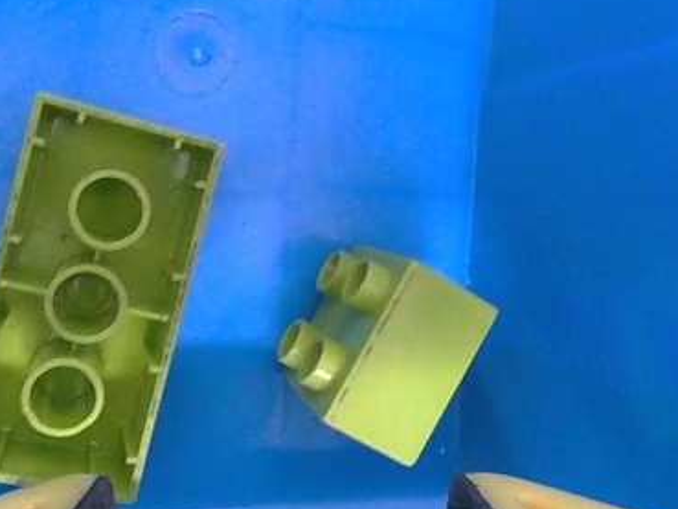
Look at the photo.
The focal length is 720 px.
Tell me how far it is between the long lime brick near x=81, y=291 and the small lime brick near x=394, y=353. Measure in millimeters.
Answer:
54 mm
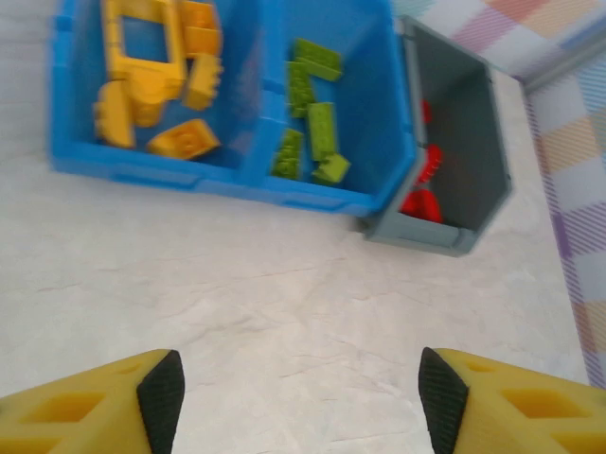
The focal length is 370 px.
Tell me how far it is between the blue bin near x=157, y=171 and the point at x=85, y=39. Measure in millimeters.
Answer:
125 mm
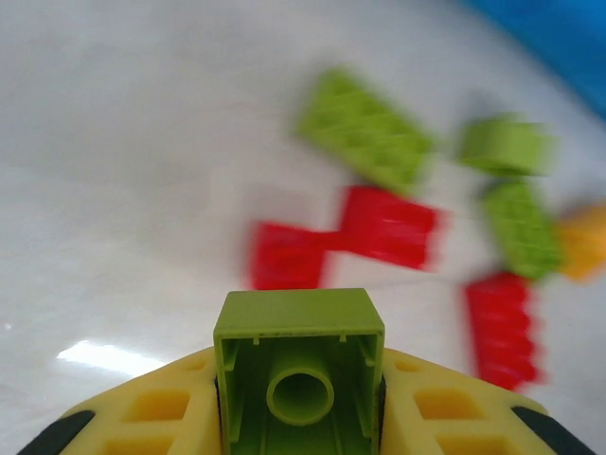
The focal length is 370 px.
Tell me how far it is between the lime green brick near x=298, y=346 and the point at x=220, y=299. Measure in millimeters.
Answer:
96 mm
